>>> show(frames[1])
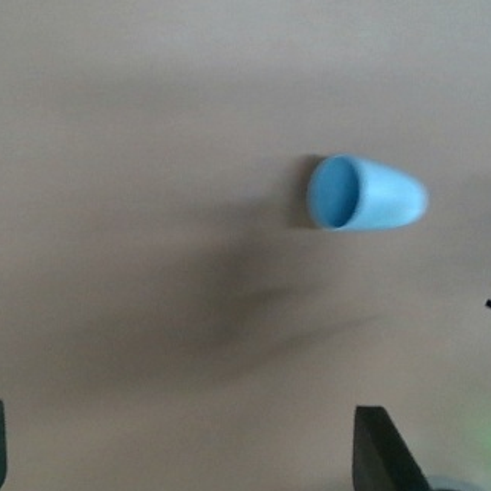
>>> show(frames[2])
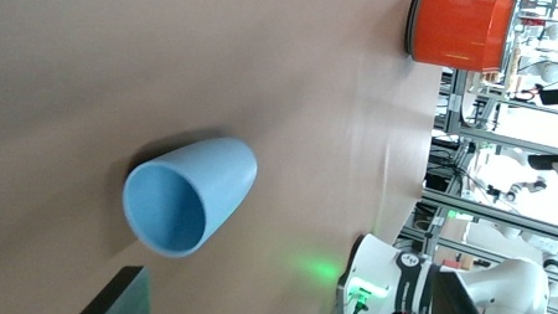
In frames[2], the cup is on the left.
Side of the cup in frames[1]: right.
